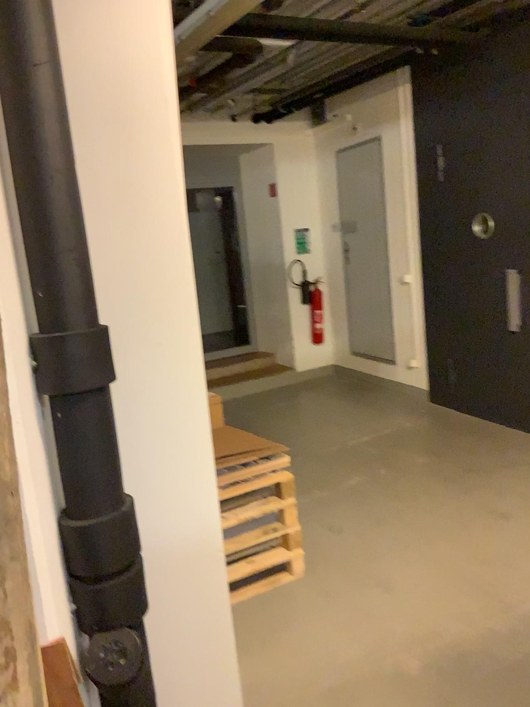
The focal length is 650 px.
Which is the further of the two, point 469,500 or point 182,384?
point 469,500

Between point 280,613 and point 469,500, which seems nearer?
point 280,613

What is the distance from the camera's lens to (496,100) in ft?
14.9

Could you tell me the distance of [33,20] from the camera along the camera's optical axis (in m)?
1.48

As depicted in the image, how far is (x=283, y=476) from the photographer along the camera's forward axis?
304cm

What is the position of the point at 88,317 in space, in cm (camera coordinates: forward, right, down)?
(162, -44, -9)

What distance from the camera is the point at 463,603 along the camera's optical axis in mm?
2742

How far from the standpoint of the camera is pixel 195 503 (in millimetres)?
2052

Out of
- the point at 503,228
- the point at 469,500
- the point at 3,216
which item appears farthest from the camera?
the point at 503,228

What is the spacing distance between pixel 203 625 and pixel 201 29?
275 centimetres

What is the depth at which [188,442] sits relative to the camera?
6.58ft

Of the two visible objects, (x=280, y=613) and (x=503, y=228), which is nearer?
(x=280, y=613)

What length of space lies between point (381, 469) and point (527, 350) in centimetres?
138

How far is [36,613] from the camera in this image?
1473 mm

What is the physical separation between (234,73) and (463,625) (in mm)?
4031

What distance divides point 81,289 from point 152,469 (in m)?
0.67

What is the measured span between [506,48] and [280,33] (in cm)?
169

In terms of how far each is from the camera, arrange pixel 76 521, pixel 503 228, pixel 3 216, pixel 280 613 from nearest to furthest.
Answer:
pixel 3 216 → pixel 76 521 → pixel 280 613 → pixel 503 228

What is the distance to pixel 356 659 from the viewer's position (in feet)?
8.09

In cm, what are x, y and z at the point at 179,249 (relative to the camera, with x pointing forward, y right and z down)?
(192, -25, -31)

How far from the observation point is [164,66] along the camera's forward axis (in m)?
1.80

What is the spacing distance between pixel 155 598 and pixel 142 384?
709 millimetres

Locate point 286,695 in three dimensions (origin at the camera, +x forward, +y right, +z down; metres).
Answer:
(2.31, 0.08, 1.21)
